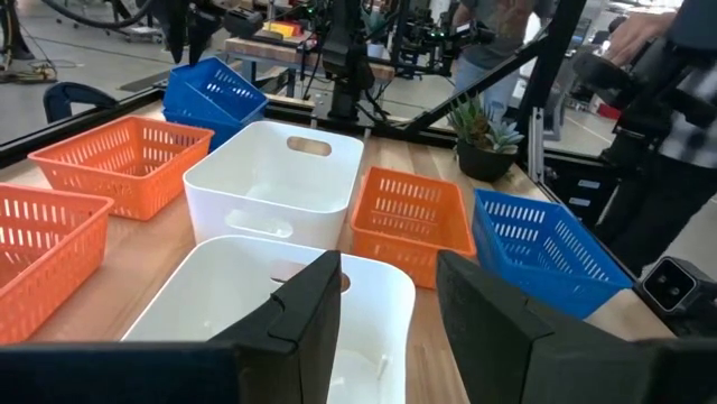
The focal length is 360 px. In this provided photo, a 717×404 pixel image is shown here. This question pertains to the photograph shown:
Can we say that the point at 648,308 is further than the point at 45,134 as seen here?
No

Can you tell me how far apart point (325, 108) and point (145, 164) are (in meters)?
0.378

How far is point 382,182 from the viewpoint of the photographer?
0.451 m

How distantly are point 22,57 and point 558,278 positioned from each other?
4821 millimetres

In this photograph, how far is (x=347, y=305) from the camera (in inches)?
9.98

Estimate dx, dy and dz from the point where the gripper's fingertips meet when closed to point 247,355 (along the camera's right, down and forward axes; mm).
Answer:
(-22, -3, -72)

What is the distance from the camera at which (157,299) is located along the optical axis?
187 mm

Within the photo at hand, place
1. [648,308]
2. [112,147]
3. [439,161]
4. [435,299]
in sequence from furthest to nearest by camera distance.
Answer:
[439,161], [112,147], [648,308], [435,299]

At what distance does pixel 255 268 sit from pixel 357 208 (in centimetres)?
13.4

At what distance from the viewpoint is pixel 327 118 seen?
0.720 metres

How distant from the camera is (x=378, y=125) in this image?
737 mm

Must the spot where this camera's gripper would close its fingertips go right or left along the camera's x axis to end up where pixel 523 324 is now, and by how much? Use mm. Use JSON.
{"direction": "right", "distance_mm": 18}

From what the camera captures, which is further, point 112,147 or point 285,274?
point 112,147

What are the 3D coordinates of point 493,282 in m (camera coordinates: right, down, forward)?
(0.030, 0.017, 0.081)

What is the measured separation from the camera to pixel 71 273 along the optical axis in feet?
0.869

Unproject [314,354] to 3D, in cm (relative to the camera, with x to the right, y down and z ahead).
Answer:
(-0.9, 2.8, 6.8)

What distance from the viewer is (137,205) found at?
35.5 centimetres

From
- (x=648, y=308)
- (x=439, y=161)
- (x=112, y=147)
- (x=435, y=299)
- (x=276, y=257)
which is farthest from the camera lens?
(x=439, y=161)

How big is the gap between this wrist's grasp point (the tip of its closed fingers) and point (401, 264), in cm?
23.1

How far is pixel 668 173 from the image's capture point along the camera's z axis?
700 millimetres

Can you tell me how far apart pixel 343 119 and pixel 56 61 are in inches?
165.83

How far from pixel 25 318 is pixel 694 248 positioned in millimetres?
2989

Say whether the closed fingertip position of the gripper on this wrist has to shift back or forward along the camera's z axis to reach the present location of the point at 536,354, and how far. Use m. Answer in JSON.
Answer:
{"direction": "back", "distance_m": 0.052}

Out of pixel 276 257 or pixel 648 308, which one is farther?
pixel 648 308

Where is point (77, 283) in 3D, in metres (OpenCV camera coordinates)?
(-0.220, 0.060, 0.278)

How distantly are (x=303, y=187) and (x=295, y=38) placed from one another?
5.338ft

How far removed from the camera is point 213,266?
0.229 meters
